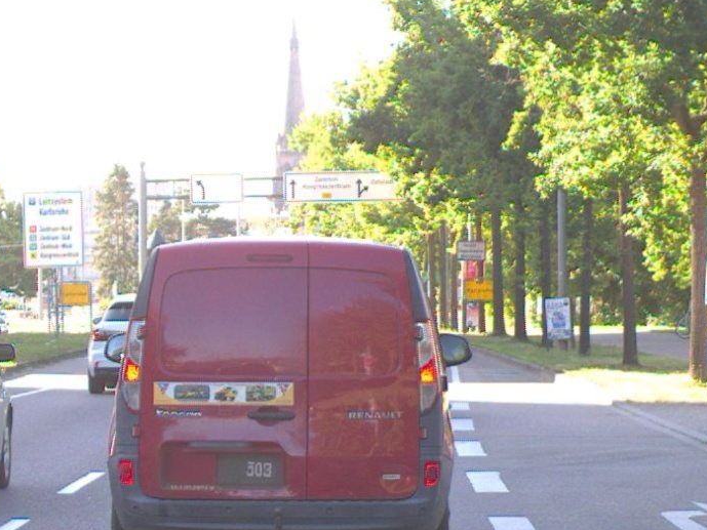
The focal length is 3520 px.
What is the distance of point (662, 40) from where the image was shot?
4733cm

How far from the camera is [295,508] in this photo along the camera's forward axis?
17050mm

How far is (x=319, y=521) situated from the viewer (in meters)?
17.0

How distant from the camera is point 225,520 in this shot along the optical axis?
671 inches

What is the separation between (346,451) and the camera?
56.0ft

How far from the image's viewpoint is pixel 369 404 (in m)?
17.1

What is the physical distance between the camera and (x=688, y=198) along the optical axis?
51.0 m

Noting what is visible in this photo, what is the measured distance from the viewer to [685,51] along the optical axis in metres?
46.7

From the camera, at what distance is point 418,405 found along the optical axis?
56.2 feet

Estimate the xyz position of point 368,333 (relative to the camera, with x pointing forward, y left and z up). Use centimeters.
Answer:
(1712, -8, -33)
